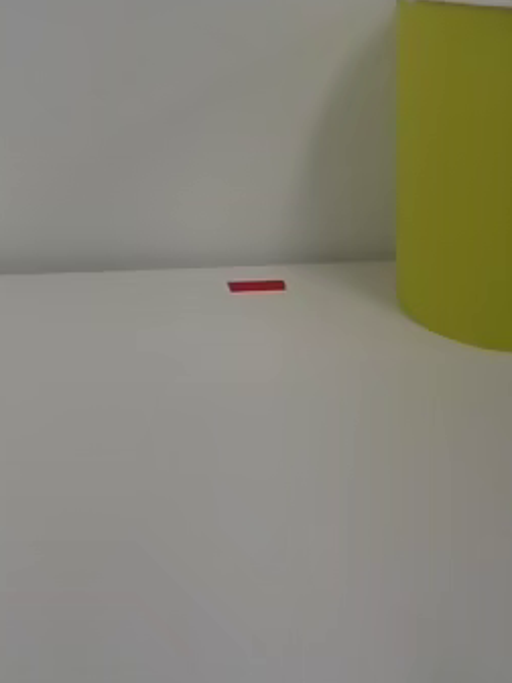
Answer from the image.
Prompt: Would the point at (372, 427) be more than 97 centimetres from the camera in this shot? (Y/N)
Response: N

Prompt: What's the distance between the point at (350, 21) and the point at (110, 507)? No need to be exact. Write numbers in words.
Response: forty centimetres

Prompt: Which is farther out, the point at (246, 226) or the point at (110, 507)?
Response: the point at (246, 226)

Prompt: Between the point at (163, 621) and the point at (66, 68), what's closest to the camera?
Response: the point at (163, 621)

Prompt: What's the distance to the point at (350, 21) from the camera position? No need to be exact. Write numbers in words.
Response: fifty-nine centimetres

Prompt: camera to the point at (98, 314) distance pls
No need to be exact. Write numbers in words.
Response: fifty-eight centimetres

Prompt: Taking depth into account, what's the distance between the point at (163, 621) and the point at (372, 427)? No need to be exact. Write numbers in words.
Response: eighteen centimetres

